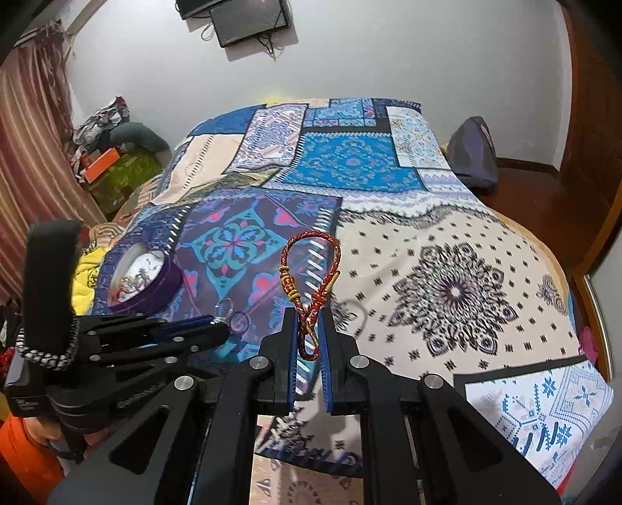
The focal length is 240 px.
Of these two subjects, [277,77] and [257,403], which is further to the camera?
[277,77]

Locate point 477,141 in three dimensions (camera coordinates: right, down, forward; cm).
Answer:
(93.9, -62.2, 93.3)

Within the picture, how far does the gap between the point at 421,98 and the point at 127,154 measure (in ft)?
6.183

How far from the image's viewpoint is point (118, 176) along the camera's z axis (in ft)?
3.811

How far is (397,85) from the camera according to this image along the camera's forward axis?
997mm

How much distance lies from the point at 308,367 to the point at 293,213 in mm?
168

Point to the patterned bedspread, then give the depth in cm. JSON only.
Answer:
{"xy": [447, 280], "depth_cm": 15.1}

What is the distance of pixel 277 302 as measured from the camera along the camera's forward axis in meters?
0.208

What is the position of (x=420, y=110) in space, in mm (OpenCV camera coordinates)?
(339, -426, 540)

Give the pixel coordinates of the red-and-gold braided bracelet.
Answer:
[311, 272]

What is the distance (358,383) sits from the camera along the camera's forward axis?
0.071 meters

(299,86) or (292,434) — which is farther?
(299,86)

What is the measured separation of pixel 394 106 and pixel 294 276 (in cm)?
60.3

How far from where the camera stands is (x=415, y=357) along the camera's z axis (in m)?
0.118

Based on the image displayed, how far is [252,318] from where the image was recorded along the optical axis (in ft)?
0.680

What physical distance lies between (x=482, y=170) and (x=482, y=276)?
3.942 feet

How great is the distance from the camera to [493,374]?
0.091m

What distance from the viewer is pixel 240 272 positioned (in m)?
0.226

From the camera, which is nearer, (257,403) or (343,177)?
(257,403)
